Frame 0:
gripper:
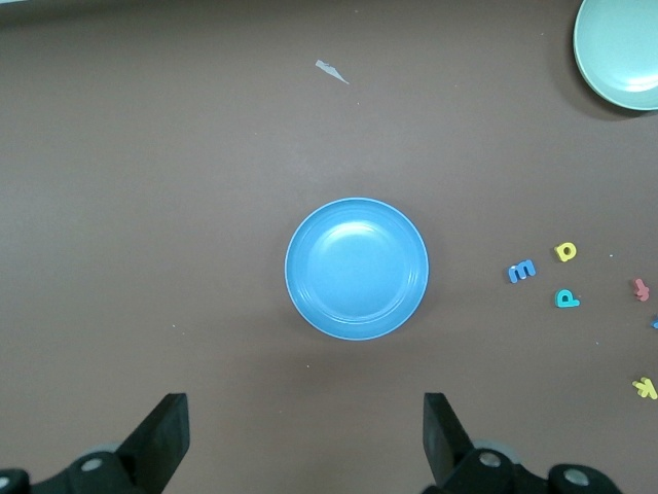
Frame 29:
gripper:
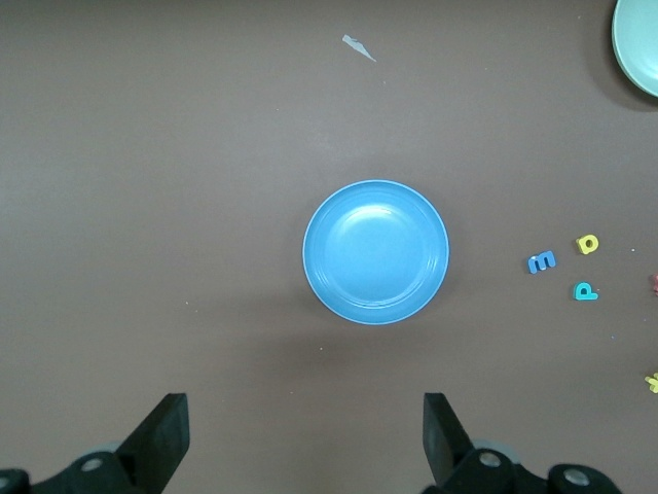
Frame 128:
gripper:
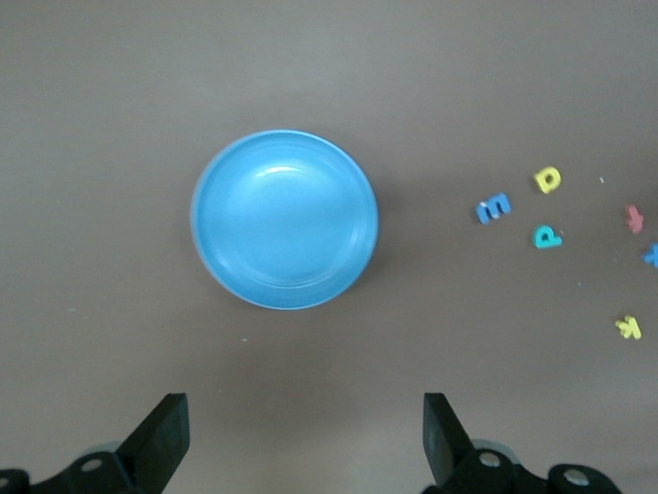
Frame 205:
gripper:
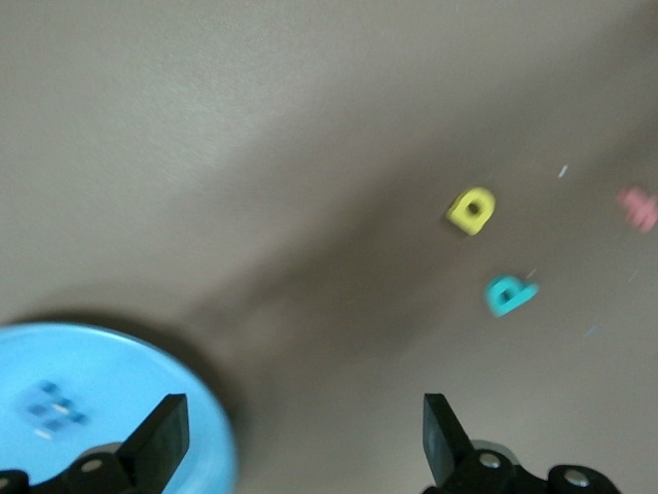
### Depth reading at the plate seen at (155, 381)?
26 centimetres.

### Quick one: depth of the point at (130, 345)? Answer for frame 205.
23 centimetres.

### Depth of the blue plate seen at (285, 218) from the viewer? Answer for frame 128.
45 centimetres.

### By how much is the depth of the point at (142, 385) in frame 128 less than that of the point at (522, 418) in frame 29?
8 centimetres.

